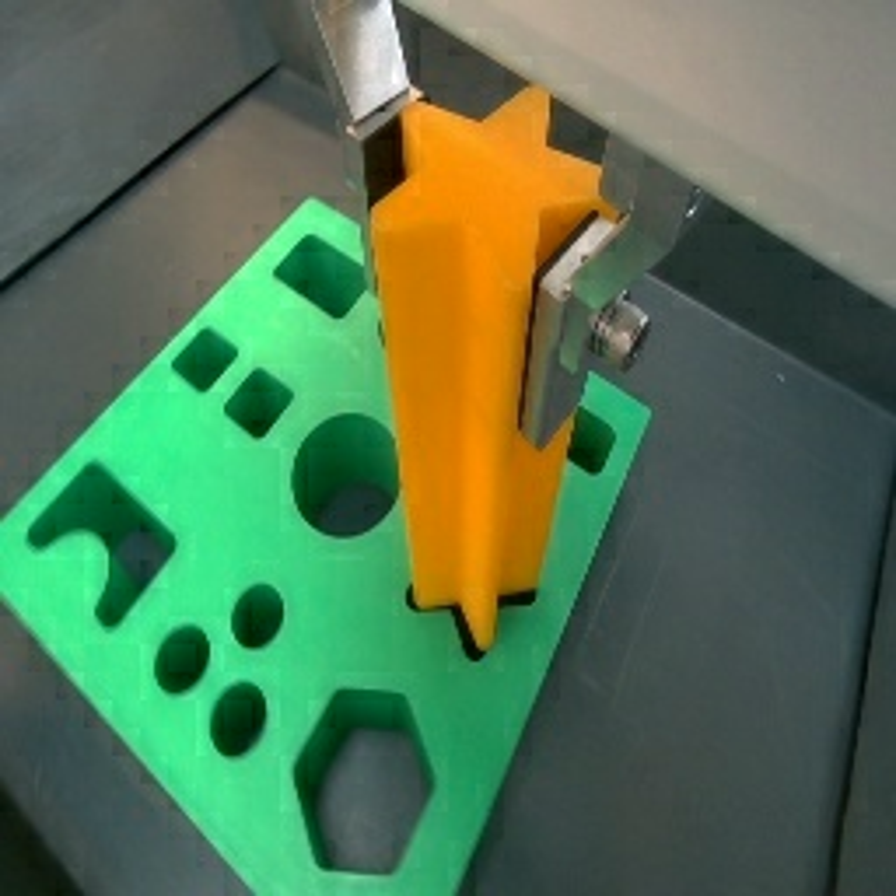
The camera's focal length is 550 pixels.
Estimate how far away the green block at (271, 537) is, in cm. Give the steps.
True size: about 22.7 cm
Edge pixels: (96, 427), (531, 701)
Size in the image = sqrt((531 - 96)^2 + (701 - 427)^2) = 514 px
Depth = focal length * true size / size in the image = 550 * 22.7 / 514 = 24.3 cm
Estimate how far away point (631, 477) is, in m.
0.323
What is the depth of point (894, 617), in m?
0.275
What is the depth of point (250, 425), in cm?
29.8
